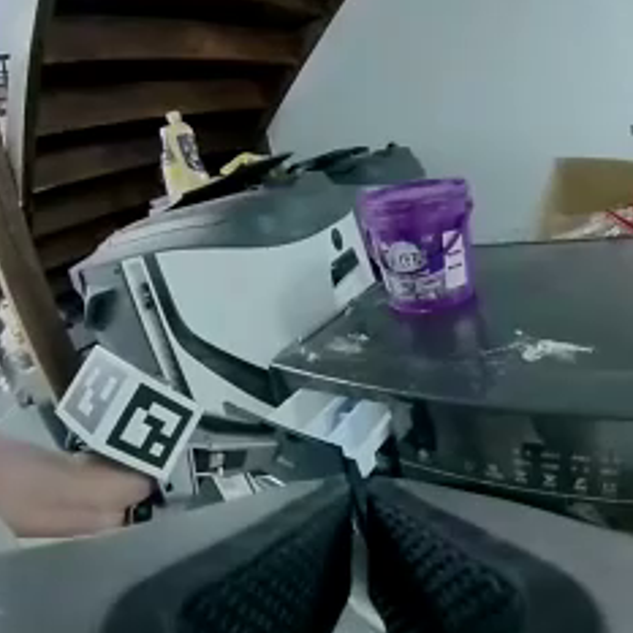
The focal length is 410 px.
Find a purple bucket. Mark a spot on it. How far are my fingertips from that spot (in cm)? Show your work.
Where the fingertips would meet: pixel (333, 476), depth ~ 10.7 cm
Purple bucket: pixel (414, 224), depth ~ 55.9 cm
Forward = object depth - fingertip depth = 55.9 - 10.7 = 45.2 cm
Right of the fingertips ~ 8.4 cm
Down from the fingertips ~ -13.6 cm
Total distance = sqrt(forward**2 + right**2 + down**2) = sqrt(45.2**2 + 8.4**2 + (-13.6)**2) = 47.9 cm
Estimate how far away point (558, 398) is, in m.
0.347
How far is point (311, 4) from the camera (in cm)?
170.2
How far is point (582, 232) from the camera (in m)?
0.861
